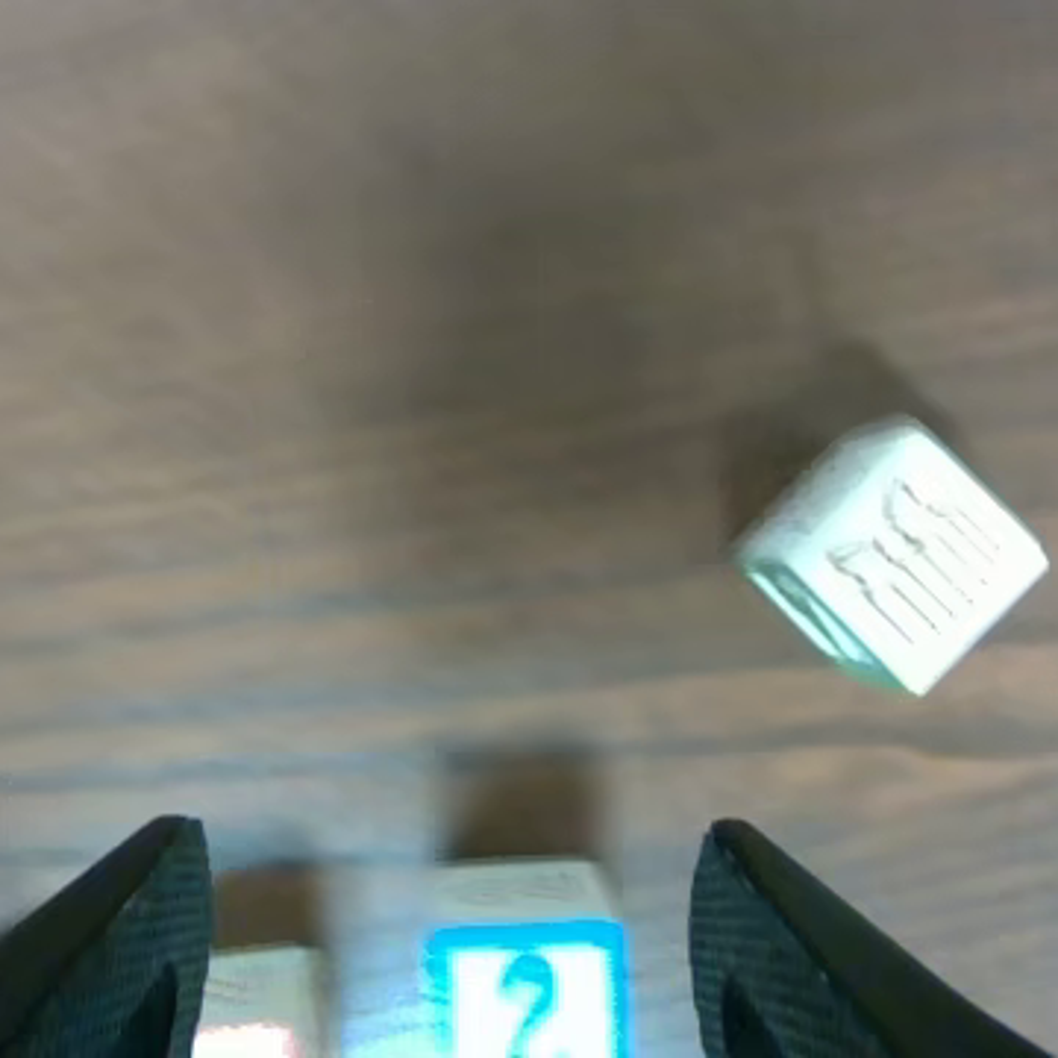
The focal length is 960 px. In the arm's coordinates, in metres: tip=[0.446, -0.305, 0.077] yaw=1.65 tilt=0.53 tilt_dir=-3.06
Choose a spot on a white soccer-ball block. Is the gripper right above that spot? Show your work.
White soccer-ball block: pixel (889, 553)
Where the gripper would land: (436, 742)
Offset right in the image ≈ 0.070 m
Offset up in the image ≈ 0.036 m
Image right, in the arm's axes = (cos(yaw), sin(yaw)) = (cos(1.65), sin(1.65)) = (-0.079, 0.997)
Image up, in the arm's axes = (-sin(yaw), cos(yaw)) = (-0.997, -0.079)
Move = offset right · image right + offset up · image up = 0.070 · (-0.079, 0.997) + 0.036 · (-0.997, -0.079) = (-0.041, 0.067) m
Goal = tip + move = (0.446, -0.305) + (-0.041, 0.067) = (0.405, -0.238) m
Length of the move = √((-0.041)² + 0.067²) = 0.079 m
Lined up (within 0.02 m)? 0.079 ≥ 0.02, so no
